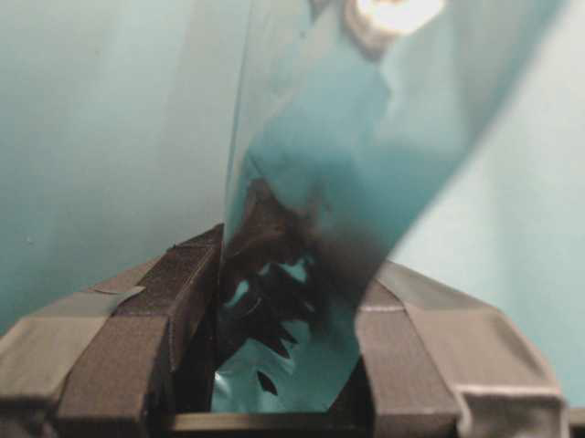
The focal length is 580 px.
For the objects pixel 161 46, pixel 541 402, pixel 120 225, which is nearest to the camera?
pixel 541 402

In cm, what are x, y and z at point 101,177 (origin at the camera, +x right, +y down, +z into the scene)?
(-5.4, -1.1, 17.4)

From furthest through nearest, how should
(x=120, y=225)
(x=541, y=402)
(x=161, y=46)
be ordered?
(x=161, y=46), (x=120, y=225), (x=541, y=402)

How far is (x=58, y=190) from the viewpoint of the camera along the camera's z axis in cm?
17.0

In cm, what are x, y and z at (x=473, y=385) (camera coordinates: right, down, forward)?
(2.5, 2.2, 7.4)

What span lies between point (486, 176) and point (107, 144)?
4.78 inches

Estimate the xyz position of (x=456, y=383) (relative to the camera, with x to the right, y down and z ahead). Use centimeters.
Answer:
(2.3, 2.2, 7.5)

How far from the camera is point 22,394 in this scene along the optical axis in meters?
0.073

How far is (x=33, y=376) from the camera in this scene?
7.7 centimetres

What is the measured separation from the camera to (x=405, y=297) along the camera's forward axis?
3.82 inches

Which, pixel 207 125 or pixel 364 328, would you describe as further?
pixel 207 125

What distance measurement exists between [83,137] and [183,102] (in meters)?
0.034

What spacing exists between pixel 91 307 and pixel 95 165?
0.293ft

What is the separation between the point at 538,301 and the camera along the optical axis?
16.8 cm

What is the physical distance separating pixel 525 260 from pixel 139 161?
0.120 m

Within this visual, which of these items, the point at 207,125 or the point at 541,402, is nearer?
the point at 541,402

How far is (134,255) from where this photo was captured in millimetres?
161

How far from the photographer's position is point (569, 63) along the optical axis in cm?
22.0

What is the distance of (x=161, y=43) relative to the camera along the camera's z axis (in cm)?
20.5

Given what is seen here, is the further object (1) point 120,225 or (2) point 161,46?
(2) point 161,46

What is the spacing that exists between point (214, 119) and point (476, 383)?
0.134 metres

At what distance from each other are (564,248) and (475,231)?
0.091 ft

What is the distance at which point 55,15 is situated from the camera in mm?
208
